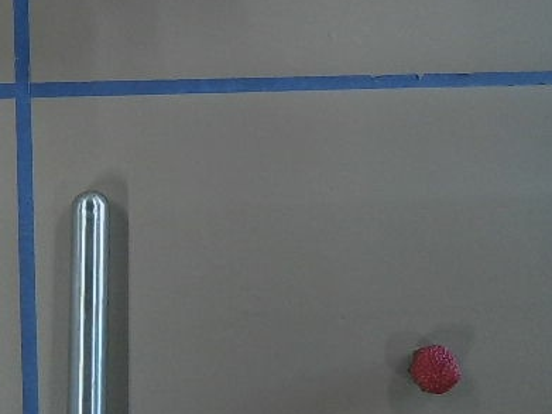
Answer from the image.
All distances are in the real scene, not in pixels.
distance from the spot at column 85, row 185 to the spot at column 503, row 67? -> approximately 29.6 cm
distance from the spot at column 493, row 149 to the spot at column 150, row 171? -> approximately 23.5 cm
distance from the spot at column 295, row 146 to the spot at column 60, row 185? -> approximately 15.7 cm
Please report the distance between the lens and the spot at column 295, row 146. -> approximately 44.1 cm
Let me know the depth of the spot at column 122, row 310. -> approximately 42.5 cm
Tell me how far into the scene the spot at column 503, row 67 sits, measured from the camera. -> approximately 46.3 cm
How far off is the spot at column 60, row 185 from whoever took this picture? -> approximately 41.7 cm
Distance of the spot at column 493, row 149 from camera < 70 cm? Yes or no? -> yes
